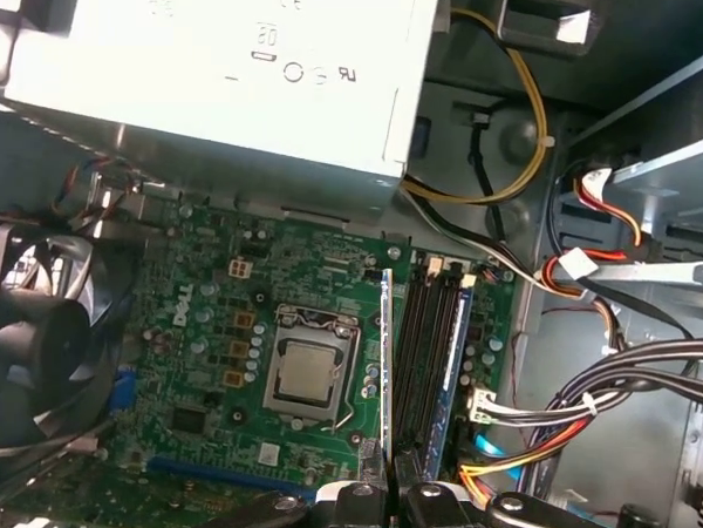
Work out which of the motherboard at [219, 343] and the grey power supply at [219, 73] is closer to the camera. Return JSON.

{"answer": "grey power supply"}

How far away from the viewer does the cooling fan at [33, 354] sit? Use mm. No need to be exact. Return JSON.

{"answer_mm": 176}

In this image, which is closer: pixel [448, 296] or pixel [72, 200]? Return JSON.

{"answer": "pixel [72, 200]"}

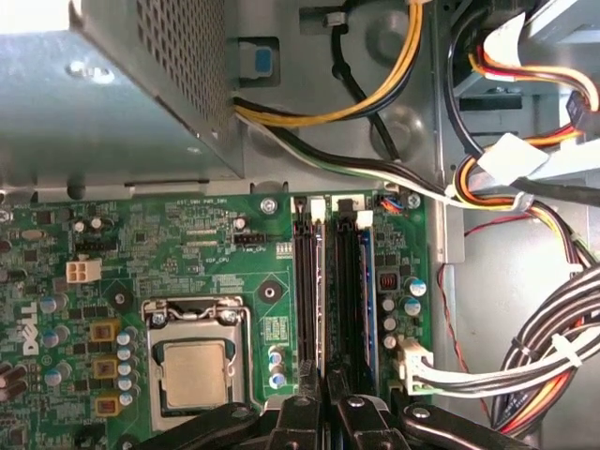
How far away from the viewer does pixel [455, 101] sit? Use mm. No need to be exact. Return JSON.

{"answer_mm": 132}

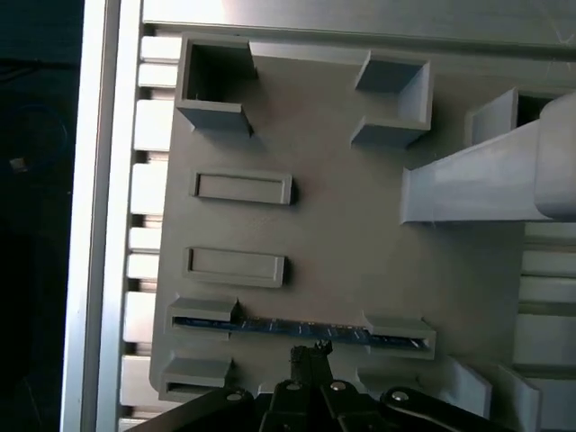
How far away from the viewer does the grey holder at [342, 234] sit? Use mm. No need to be exact. Return JSON.

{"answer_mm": 213}

